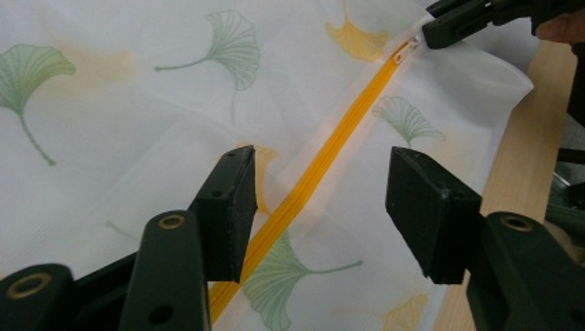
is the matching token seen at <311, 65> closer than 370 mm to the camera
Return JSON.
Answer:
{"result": null}
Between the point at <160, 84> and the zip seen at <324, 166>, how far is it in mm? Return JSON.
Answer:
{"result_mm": 104}
